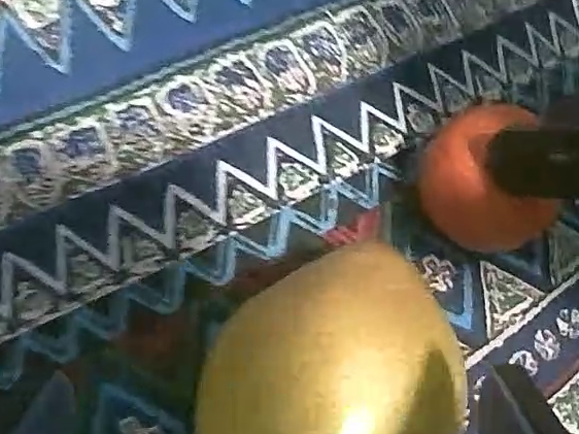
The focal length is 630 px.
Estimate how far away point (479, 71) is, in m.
0.230
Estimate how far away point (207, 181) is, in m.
0.194
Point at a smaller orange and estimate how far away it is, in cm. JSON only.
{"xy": [479, 217], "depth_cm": 17.1}
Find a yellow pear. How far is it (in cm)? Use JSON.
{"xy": [330, 393], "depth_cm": 12.5}
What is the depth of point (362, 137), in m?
0.211
